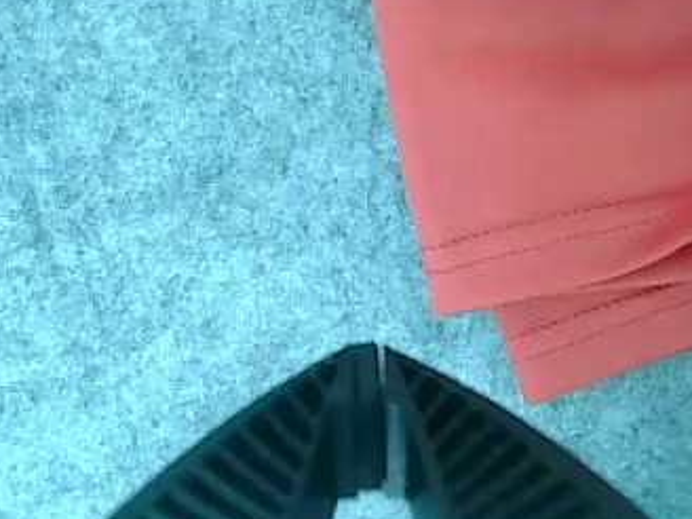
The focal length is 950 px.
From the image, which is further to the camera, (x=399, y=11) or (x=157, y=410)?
(x=157, y=410)

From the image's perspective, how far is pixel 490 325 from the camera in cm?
23.0

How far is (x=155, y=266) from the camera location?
0.23 m

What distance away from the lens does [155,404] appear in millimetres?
244

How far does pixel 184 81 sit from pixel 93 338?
68mm

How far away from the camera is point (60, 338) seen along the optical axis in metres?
0.24

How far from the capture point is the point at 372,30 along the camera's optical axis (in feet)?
0.69

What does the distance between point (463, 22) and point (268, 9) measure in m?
0.04

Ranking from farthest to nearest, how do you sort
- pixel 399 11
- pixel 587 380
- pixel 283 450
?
1. pixel 587 380
2. pixel 399 11
3. pixel 283 450

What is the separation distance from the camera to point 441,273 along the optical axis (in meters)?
0.21

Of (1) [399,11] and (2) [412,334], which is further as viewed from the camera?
(2) [412,334]

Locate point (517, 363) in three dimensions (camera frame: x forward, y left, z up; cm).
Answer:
(22.6, -4.1, -2.5)

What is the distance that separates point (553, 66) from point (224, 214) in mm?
83

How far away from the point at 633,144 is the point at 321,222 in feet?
0.24

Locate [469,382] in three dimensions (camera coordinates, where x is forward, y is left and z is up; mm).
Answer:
(235, -31, -31)

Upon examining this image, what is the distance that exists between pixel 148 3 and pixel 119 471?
118mm

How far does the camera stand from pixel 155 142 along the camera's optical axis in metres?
0.22

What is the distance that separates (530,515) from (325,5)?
5.49 inches

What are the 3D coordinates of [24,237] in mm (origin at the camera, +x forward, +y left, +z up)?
(233, 75, 5)

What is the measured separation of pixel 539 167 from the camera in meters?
0.20

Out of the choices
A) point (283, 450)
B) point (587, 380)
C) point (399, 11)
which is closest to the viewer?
point (283, 450)

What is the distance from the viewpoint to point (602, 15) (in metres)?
0.19

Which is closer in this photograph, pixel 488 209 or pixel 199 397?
pixel 488 209
